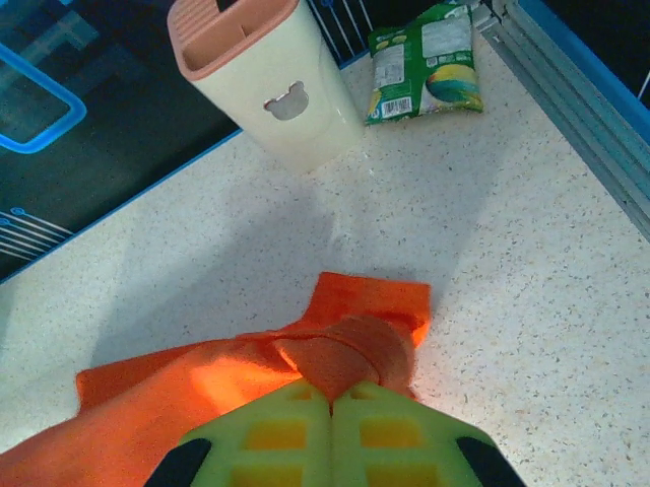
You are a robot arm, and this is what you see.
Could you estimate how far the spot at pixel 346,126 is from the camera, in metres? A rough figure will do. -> ~0.47 metres
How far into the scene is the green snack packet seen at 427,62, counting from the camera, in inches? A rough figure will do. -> ~19 inches
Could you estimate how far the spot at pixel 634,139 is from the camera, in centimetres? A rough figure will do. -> ~38 centimetres
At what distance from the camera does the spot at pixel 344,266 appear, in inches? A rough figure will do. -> ~18 inches
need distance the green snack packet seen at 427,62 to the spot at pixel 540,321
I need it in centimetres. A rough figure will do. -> ~32 centimetres
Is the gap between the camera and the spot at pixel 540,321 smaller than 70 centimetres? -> yes
